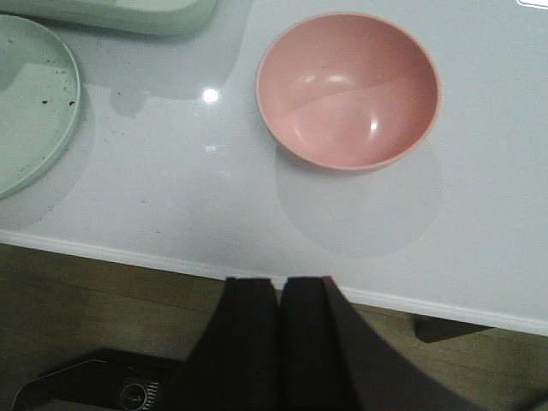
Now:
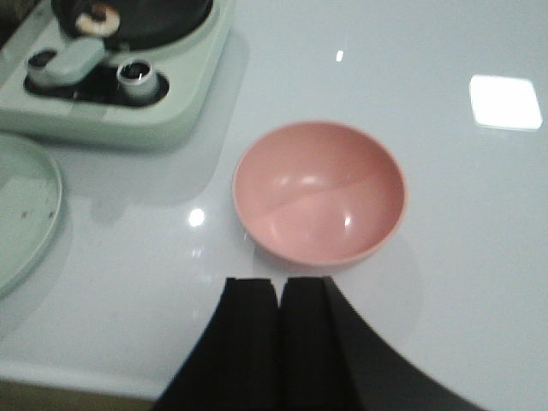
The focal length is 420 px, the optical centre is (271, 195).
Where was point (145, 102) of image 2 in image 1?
out of view
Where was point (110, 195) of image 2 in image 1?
[129, 85]
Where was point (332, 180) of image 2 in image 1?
[360, 79]
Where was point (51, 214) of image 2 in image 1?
[72, 103]
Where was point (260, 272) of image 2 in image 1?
[282, 170]
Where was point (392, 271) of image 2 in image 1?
[412, 175]
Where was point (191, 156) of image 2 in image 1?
[211, 45]
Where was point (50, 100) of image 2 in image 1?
out of view
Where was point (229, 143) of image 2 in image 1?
[251, 32]
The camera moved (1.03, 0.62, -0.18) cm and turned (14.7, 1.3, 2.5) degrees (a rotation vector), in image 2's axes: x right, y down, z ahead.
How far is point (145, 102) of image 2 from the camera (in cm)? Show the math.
Match in image 1: out of view, so can't triangulate
Estimated depth ≈ 37.8 cm
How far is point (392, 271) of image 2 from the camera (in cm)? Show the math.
Match in image 1: (412, 175)
Lens distortion: small
Corrected for the turn = (412, 175) rotated by (-14.7, -1.3, -2.5) degrees = (405, 278)
Parallax in x = 405 − 392 = 13 px
Pixels from centre = 405 − 271 = 134 px
Depth = (focal length × move right − pixels from centre × move ahead) ÷ parallax = (420 × 1.03 − 134 × (-0.18)) ÷ 13 = (432.6 − (-24.12)) ÷ 13 = 456.72 ÷ 13 = 35.1 cm
